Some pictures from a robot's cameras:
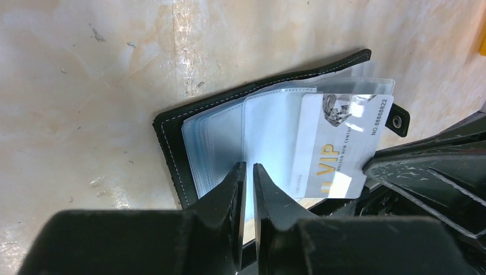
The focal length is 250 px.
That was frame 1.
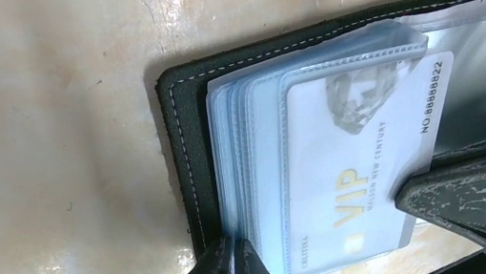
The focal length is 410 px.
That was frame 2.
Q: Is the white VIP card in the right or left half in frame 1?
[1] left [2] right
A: [2] right
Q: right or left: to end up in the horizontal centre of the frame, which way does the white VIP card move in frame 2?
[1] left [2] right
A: [1] left
